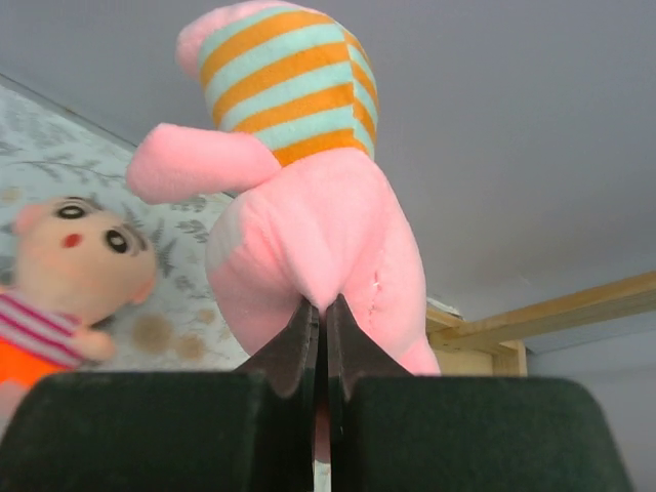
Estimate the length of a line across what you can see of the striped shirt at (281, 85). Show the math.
Real size ≈ 7.4 cm
Edges: (204, 91), (374, 79)
Apparent size = √((374 - 204)² + (91 - 79)²) = 170 px
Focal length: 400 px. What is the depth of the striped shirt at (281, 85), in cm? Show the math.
Distance from the camera = focal length · real size / apparent size = 400 · 7.4 / 170 = 17.4 cm
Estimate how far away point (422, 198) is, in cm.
43.2
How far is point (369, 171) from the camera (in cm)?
14.9
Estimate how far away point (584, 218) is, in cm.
39.5
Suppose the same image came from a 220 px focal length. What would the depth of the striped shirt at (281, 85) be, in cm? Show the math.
Distance from the camera = focal length · real size / apparent size = 220 · 7.4 / 170 = 9.6 cm
